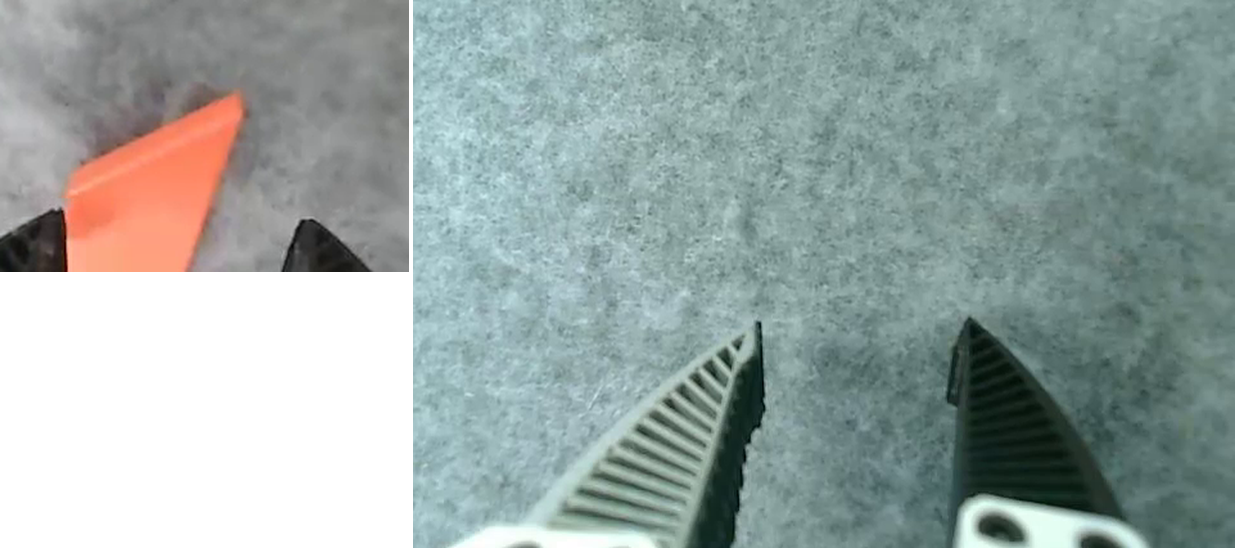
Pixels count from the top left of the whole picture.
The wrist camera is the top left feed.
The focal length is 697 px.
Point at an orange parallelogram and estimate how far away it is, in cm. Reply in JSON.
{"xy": [142, 225], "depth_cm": 14.0}
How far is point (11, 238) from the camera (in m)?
0.116
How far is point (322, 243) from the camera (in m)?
0.117
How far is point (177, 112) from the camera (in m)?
0.134
